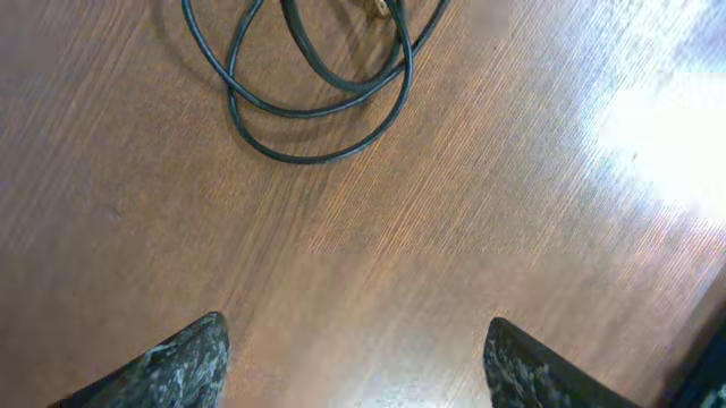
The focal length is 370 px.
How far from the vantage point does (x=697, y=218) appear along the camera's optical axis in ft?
0.912

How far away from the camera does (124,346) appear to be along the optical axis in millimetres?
286

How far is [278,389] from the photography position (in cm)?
28.9

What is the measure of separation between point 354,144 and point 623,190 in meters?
0.206

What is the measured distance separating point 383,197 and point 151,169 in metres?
0.175

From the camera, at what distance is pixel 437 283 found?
28.2 centimetres

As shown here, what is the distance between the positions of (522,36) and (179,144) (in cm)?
26.3

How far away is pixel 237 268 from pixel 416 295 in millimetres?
138

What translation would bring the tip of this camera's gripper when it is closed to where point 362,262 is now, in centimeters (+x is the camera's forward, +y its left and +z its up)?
(18.5, 0.0, -1.0)

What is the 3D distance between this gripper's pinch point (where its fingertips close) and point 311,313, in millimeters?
199

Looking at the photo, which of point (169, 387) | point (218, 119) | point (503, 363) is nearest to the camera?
point (169, 387)

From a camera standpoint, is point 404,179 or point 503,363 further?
point 404,179

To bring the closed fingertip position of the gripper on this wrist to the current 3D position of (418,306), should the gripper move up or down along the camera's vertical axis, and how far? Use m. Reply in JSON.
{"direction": "down", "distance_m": 0.045}

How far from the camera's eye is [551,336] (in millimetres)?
286

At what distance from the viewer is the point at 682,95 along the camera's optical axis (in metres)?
0.269

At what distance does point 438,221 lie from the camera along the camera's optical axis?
0.277 meters

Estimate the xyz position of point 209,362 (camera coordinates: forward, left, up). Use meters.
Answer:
(0.085, 0.036, -0.037)

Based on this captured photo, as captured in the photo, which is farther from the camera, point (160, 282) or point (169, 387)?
point (160, 282)

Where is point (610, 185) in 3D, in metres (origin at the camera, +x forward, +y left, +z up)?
(0.275, -0.186, 0.015)

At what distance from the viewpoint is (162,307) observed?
283mm

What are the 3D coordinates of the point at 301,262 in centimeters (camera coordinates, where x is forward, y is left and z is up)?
(28.0, 4.7, -4.4)

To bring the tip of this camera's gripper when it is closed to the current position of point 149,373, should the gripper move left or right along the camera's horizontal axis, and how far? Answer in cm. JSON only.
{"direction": "left", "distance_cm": 3.6}

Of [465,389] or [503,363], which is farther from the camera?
[465,389]

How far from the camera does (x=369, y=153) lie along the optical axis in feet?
0.893

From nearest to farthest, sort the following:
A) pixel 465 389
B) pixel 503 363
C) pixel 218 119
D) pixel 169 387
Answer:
pixel 169 387 → pixel 503 363 → pixel 218 119 → pixel 465 389

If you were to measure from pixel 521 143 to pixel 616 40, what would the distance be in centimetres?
10.0

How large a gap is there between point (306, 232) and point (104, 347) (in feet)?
0.605
